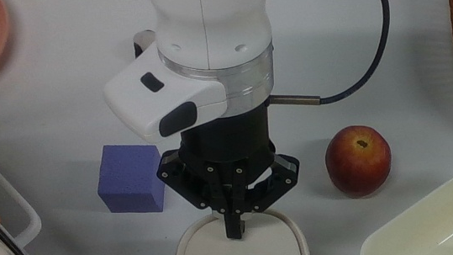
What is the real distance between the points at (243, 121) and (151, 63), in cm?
8.2
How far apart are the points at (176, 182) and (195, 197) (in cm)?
2.4
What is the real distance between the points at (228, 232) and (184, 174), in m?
0.08
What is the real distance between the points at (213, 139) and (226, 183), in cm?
8.2
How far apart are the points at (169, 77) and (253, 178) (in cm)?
14.5
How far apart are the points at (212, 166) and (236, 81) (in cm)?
11.9
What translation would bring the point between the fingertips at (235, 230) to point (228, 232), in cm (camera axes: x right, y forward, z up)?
-0.5, -1.5, -0.1
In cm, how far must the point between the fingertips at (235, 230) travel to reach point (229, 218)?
3.3
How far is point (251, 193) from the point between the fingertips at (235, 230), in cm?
5.6
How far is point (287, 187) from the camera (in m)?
0.66
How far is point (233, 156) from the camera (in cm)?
60.9
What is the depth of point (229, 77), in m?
0.54
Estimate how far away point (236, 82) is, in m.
0.55
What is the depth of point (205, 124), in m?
0.58
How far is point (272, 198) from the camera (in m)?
0.68
